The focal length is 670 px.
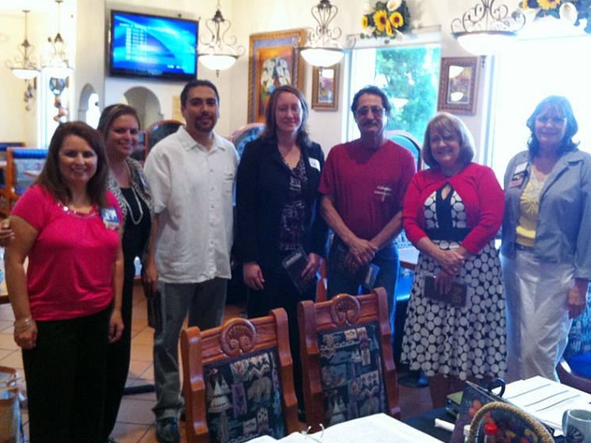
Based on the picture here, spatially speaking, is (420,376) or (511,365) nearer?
(511,365)

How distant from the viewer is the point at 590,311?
3.08 meters

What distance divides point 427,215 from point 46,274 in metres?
1.45

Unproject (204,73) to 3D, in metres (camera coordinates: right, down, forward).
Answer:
(-1.08, -1.75, 7.95)

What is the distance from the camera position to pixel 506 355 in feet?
9.02

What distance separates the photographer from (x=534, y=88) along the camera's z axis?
517 centimetres

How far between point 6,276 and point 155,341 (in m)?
0.93

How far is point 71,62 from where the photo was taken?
33.3ft

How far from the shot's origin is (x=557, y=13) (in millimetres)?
4465

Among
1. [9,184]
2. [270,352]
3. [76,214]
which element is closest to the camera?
[270,352]

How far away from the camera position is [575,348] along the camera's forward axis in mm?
3055

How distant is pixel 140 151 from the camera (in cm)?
669

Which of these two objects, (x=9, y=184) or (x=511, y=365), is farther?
(x=9, y=184)

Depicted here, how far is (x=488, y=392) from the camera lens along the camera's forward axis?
54.0 inches

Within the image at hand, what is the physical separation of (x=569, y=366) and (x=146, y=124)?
235 inches

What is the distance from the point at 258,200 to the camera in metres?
2.82

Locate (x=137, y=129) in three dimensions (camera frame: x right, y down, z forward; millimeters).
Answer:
(-605, -353, 2580)

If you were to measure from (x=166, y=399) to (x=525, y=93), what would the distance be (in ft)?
12.1

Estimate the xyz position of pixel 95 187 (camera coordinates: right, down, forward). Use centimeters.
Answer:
(-67, -11, 225)

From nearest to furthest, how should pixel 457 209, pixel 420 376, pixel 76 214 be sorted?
pixel 76 214 → pixel 457 209 → pixel 420 376

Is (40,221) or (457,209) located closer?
(40,221)

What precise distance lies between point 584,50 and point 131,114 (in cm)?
360

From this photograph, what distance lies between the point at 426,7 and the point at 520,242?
3467 mm
